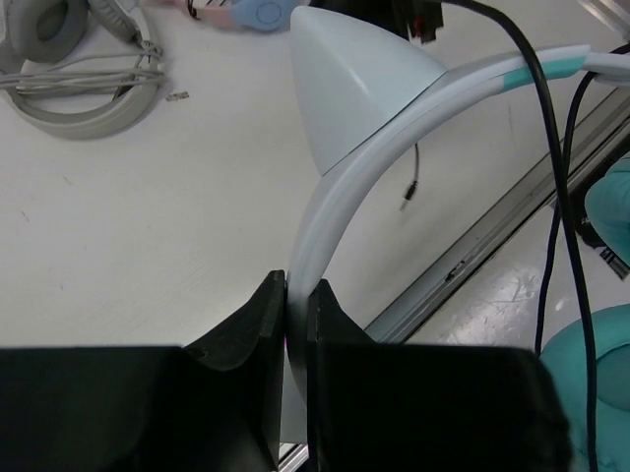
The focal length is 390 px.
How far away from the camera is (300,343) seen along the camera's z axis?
121 mm

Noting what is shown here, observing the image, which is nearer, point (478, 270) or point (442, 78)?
point (442, 78)

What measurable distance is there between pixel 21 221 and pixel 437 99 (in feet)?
1.734

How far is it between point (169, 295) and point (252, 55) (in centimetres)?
33.9

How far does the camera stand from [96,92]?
0.499 m

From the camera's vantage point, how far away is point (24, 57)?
0.468 metres

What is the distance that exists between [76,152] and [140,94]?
112mm

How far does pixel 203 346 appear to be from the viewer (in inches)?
3.14

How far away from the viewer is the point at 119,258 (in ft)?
1.501

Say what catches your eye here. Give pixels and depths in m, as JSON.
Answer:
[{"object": "headband", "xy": [395, 108], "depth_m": 0.107}]

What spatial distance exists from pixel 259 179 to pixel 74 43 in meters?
0.315

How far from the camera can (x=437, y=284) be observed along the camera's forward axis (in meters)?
0.466

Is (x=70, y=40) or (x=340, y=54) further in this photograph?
(x=70, y=40)

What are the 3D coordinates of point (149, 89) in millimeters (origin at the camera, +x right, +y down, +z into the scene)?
(-209, -189, 483)

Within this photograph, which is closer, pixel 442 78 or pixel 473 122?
pixel 442 78

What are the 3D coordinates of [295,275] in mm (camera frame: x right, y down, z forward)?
(-6, 12, 123)

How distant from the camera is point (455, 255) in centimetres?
47.6

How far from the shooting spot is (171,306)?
447 millimetres
